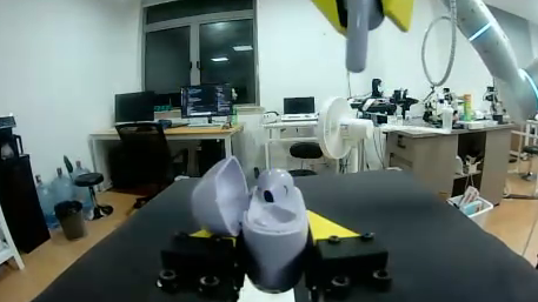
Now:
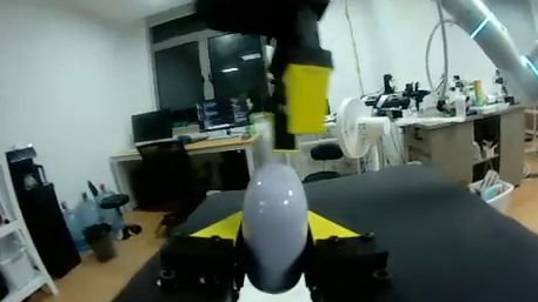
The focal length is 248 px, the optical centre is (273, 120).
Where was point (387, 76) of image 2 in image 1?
[376, 81]
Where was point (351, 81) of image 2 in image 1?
[339, 81]
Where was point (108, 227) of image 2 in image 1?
[80, 205]
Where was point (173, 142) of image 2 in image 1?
[153, 125]
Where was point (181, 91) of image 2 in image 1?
[168, 74]
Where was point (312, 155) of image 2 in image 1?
[291, 152]
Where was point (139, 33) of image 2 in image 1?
[133, 13]
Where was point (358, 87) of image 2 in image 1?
[346, 88]
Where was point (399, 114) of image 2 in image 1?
[384, 120]
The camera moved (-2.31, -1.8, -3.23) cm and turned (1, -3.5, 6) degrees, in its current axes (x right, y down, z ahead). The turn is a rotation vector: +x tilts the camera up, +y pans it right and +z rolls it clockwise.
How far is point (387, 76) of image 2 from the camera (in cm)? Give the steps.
Same point in image 1: (376, 81)
Lens distortion: too large to triangulate
Estimated depth ≈ 193.8 cm
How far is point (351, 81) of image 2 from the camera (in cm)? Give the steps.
Same point in image 1: (339, 81)
Lens distortion: small
Corrected for the turn = (339, 81) rotated by (-1, 3.5, -6) degrees = (351, 77)
Shift in y = 77 - 81 = -4 px, too small to triangulate
Estimated depth ≈ 286.3 cm
